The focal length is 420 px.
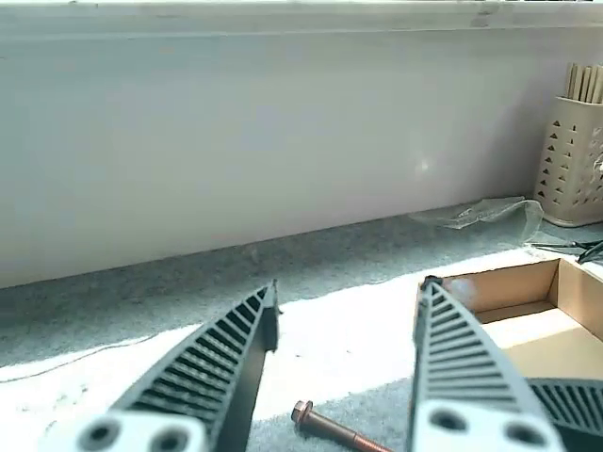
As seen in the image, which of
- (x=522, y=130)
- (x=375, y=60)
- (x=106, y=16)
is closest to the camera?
(x=106, y=16)

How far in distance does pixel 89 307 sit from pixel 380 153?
382mm

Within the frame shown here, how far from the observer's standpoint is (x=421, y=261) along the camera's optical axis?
1.636 feet

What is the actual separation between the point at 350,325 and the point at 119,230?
27.1 cm

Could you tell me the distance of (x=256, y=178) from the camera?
503 millimetres

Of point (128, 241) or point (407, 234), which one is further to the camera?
point (407, 234)

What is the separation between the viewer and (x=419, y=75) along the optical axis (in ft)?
1.736

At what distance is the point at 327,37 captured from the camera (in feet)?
1.546

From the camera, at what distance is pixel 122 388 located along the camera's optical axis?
0.333 metres

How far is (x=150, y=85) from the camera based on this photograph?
1.393ft

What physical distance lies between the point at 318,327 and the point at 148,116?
27.1 centimetres

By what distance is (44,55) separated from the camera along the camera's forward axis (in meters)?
0.382

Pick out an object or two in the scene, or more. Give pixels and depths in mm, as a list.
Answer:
- loose bolt (334, 430): 287 mm
- open cardboard box (498, 286): 393 mm
- perforated holder (574, 160): 547 mm

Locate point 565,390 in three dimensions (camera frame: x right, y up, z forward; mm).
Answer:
(87, -54, 139)

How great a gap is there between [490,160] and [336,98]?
273 mm

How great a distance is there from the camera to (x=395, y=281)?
1.519ft

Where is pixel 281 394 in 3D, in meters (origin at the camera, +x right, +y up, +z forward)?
(-0.015, -0.130, 0.326)

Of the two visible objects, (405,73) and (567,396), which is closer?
(567,396)
